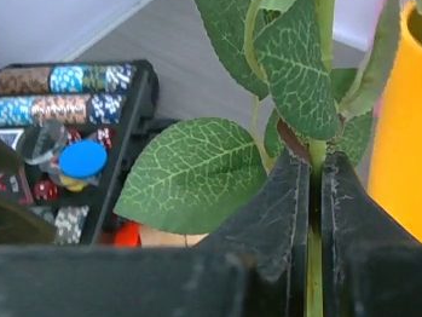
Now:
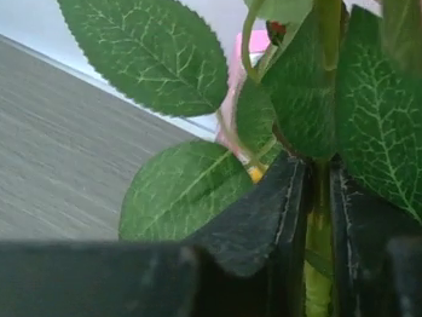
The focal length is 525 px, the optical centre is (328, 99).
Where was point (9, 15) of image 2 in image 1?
out of view
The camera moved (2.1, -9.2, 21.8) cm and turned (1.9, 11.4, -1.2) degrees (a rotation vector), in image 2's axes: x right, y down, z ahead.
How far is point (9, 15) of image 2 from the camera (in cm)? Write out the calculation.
Same point in image 1: out of view, so can't triangulate
Estimated depth: about 60.8 cm
